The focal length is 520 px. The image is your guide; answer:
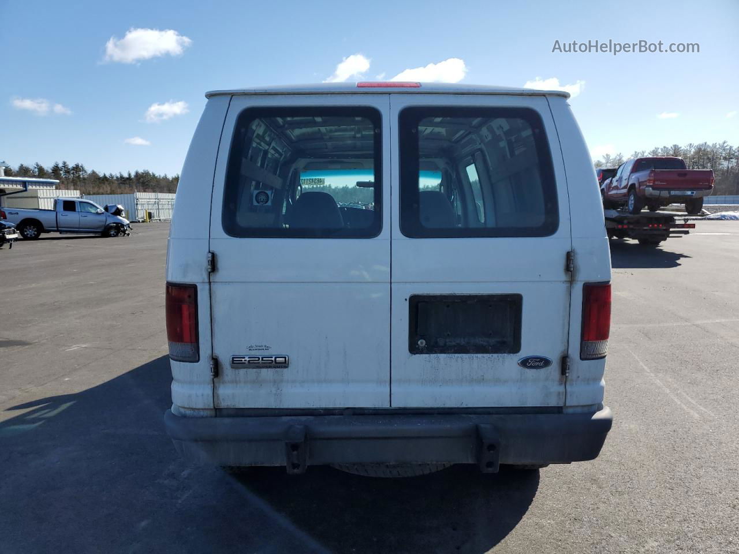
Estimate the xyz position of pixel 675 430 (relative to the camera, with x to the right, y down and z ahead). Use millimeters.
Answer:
(2441, 1222, 4180)

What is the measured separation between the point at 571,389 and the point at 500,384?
37 centimetres

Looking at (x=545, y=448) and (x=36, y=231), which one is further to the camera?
(x=36, y=231)

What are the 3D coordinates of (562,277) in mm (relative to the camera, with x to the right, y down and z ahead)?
(969, 1, 2639)

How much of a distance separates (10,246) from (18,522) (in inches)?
841

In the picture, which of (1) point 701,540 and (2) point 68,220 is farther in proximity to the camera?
(2) point 68,220

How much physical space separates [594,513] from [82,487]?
125 inches

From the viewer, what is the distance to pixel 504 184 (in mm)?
3051

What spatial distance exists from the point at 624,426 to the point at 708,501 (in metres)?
1.13

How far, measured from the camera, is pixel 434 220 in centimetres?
267

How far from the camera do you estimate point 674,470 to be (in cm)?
354

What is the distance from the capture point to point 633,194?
16.9 metres

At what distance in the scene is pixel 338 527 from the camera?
292 cm

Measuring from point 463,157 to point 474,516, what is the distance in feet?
7.04

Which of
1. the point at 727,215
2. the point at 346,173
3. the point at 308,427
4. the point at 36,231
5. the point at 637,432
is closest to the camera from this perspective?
the point at 308,427

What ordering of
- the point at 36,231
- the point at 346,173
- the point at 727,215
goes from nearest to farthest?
the point at 346,173 < the point at 36,231 < the point at 727,215

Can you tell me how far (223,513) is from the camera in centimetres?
307

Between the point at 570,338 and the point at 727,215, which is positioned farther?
the point at 727,215

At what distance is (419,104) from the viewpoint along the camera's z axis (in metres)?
2.71

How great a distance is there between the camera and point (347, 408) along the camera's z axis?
2.71m

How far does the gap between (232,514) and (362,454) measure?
1.02 metres

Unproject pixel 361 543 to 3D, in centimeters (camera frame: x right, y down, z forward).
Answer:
(-4, 141, 277)

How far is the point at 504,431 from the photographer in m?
2.62
